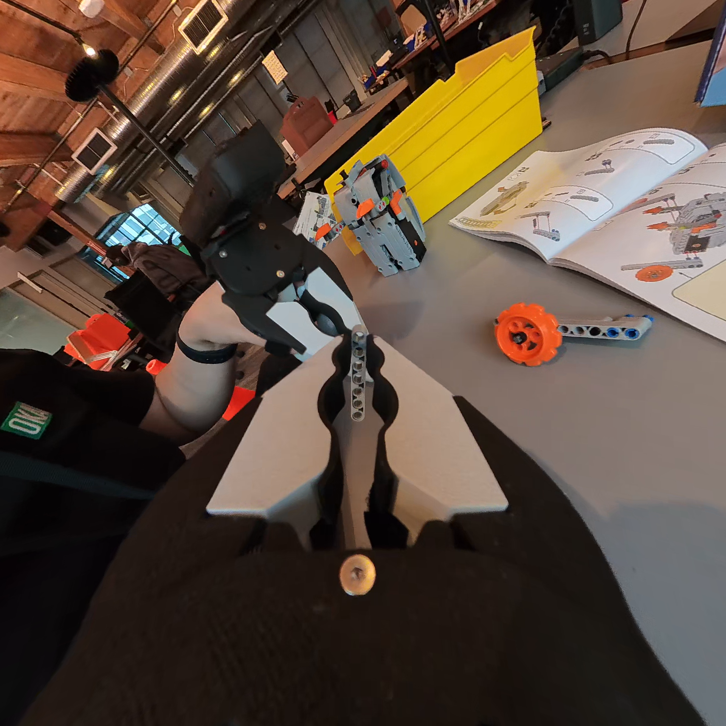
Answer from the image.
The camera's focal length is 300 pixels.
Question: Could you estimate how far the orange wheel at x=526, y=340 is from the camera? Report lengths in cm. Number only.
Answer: 19.0

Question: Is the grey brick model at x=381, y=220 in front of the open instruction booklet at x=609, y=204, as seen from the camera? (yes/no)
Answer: No.

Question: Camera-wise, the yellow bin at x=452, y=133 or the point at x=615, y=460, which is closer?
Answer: point at x=615, y=460

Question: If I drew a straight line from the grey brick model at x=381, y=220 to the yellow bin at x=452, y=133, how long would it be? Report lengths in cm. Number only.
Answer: 15.3

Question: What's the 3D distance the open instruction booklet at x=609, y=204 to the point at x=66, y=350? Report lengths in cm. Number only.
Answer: 340.1

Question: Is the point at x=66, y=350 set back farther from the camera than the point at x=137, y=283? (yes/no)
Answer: Yes.

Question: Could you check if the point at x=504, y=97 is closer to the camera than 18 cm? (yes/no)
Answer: No.

